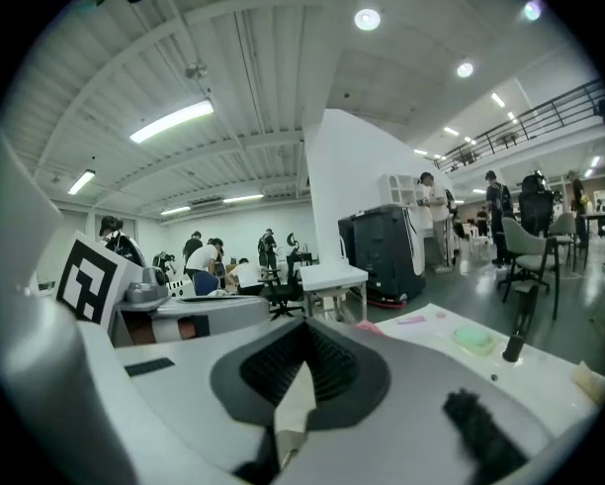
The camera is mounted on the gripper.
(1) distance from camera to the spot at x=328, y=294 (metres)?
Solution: About 1.053 m.
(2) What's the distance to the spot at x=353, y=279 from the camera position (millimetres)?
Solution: About 979 mm.
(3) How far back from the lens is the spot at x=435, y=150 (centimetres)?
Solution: About 465.6 cm.
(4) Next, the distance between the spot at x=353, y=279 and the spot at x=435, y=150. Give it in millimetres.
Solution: About 8042 mm.
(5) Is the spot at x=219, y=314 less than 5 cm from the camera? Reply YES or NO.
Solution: NO.
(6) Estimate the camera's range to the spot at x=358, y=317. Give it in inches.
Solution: About 49.5 in.
